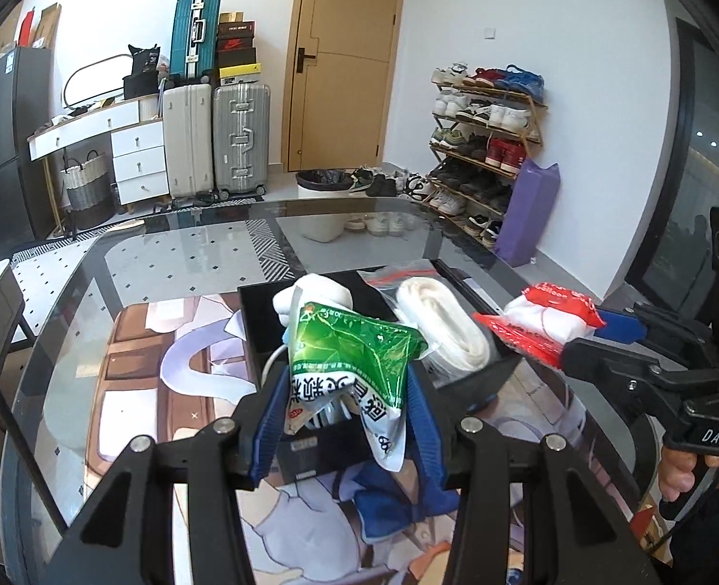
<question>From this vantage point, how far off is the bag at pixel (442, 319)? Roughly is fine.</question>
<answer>~19 cm.</answer>
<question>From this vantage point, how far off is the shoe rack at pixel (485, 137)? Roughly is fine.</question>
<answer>~141 cm.</answer>
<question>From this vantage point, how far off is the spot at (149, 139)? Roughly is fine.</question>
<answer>~120 cm.</answer>
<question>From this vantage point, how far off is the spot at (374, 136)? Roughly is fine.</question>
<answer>~236 cm.</answer>
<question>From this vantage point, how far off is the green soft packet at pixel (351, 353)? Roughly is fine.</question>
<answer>~12 cm.</answer>
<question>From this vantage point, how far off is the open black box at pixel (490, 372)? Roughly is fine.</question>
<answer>~17 cm.</answer>
